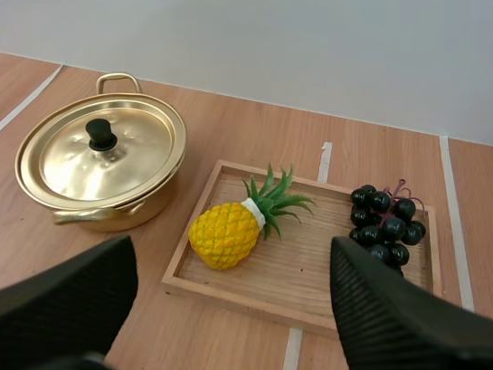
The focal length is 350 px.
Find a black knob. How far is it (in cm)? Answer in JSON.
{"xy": [102, 139], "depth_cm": 35.5}
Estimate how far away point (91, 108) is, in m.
0.413
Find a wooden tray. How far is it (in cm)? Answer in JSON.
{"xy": [279, 285], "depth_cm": 34.7}
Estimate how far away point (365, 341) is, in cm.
8.3
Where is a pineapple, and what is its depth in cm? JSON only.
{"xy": [222, 235], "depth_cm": 31.8}
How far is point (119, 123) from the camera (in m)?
0.394
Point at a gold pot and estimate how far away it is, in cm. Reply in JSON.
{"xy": [100, 162], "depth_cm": 35.3}
